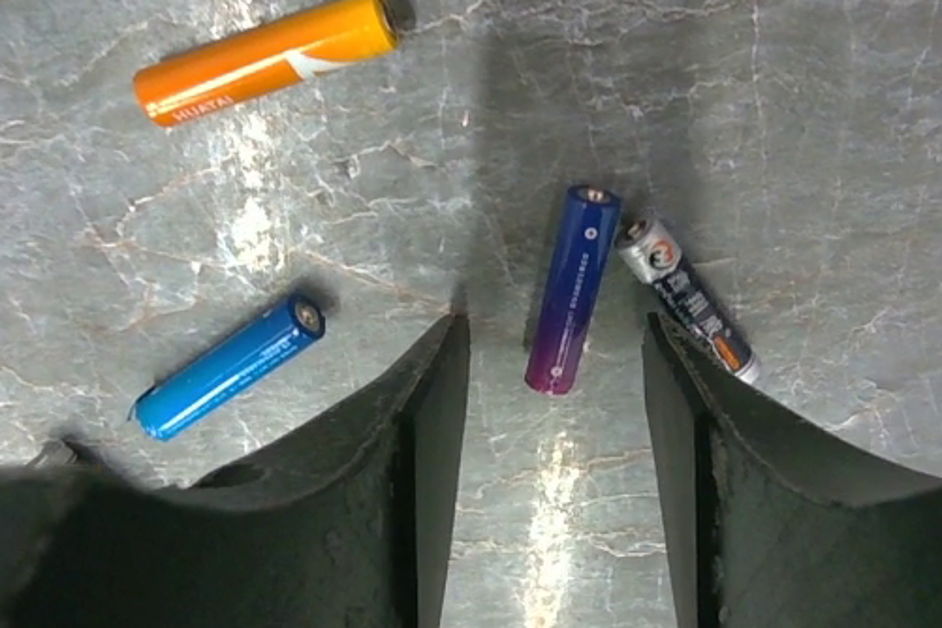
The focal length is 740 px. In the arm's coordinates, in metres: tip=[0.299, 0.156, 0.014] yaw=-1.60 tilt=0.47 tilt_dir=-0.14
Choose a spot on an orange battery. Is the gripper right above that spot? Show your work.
Orange battery: at (239, 68)
Spot straight below the gripper: (553, 329)
Gap right in the image ≈ -0.051 m
Gap up in the image ≈ 0.055 m
Image right, in the arm's axes = (cos(yaw), sin(yaw)) = (cos(-1.60), sin(-1.60)) = (-0.029, -1.000)
Image up, in the arm's axes = (-sin(yaw), cos(yaw)) = (1.000, -0.029)
Move = gap right × image right + gap up × image up = -0.051 × (-0.029, -1.000) + 0.055 × (1.000, -0.029) = (0.056, 0.049) m
Target = tip + move = (0.299, 0.156) + (0.056, 0.049) = (0.355, 0.205) m
Distance to move = √(0.056² + 0.049²) = 0.074 m
Lined up (within 0.02 m)? 0.074 ≥ 0.02, so no
